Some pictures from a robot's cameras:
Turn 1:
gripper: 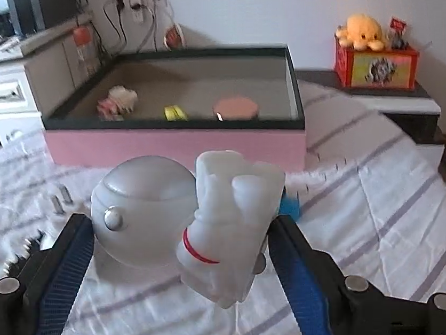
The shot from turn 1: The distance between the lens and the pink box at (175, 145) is 320 millimetres.
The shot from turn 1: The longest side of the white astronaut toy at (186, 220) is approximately 60 millimetres.
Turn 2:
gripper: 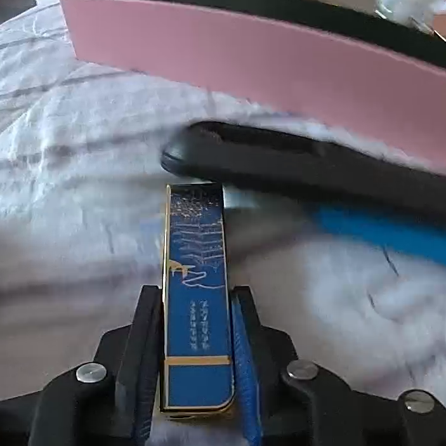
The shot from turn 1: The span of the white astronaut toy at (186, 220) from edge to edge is 43 millimetres.
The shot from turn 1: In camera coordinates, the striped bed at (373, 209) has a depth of 240 millimetres.
